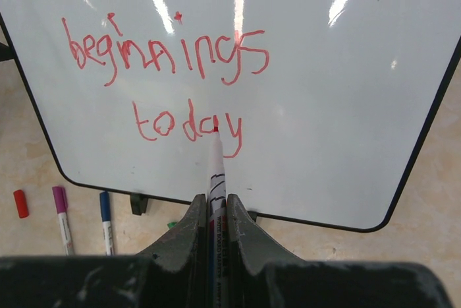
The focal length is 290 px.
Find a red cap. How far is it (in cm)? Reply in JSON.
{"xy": [18, 194], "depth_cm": 42.2}
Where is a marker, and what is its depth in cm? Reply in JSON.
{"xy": [59, 194], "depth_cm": 41.1}
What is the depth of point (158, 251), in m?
0.073
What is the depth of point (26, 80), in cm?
31.9
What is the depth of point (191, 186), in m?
0.349
